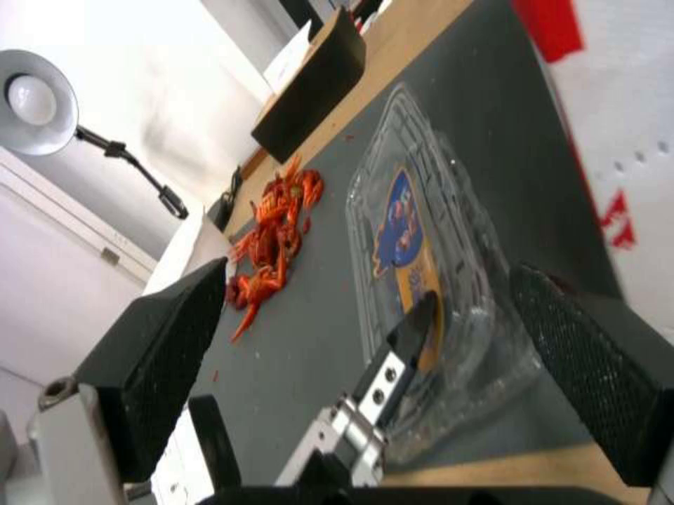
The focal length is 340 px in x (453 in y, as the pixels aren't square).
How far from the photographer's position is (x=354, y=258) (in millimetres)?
365

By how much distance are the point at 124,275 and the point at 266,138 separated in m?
0.618

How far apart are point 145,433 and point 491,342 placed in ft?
0.662

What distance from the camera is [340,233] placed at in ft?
1.356

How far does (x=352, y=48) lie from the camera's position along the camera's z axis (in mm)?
594

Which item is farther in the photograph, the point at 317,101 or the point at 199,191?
the point at 199,191

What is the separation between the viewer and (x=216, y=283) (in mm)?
111

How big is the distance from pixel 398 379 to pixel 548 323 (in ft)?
0.261

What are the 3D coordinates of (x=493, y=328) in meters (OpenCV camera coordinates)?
(0.101, 0.034, 0.221)

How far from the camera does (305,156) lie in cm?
63.1

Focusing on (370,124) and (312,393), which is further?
(370,124)

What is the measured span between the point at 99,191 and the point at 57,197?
0.122 meters

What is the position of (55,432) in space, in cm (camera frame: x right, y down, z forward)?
(-5.0, 2.3, 6.1)

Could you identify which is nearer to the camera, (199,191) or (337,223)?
(337,223)

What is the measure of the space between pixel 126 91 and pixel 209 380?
64.6 centimetres

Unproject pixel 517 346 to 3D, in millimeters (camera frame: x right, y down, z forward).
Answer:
(109, 40, 206)

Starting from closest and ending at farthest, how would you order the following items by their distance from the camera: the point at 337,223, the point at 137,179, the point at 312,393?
1. the point at 312,393
2. the point at 337,223
3. the point at 137,179

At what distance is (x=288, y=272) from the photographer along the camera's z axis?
1.540 feet

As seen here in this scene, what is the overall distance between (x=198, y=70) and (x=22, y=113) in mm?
317

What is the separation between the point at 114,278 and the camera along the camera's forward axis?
0.977 m

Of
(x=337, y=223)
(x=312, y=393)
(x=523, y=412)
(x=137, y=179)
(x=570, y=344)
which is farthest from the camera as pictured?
(x=137, y=179)

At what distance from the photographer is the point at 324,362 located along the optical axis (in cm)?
32.8

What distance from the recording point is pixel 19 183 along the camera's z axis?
2.833 feet
